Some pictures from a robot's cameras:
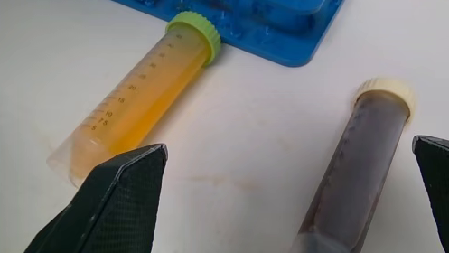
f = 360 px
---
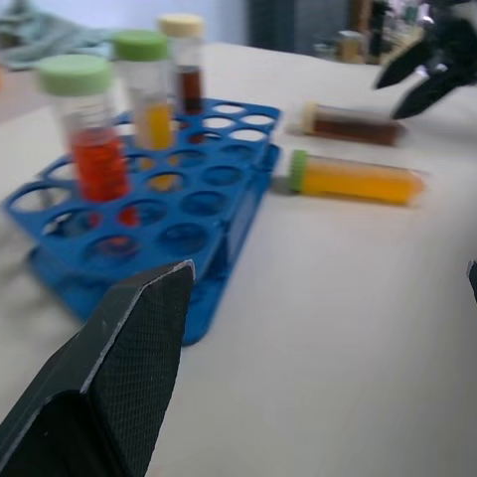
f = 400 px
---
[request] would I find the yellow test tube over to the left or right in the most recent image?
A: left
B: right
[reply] B
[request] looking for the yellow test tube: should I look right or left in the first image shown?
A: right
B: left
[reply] B
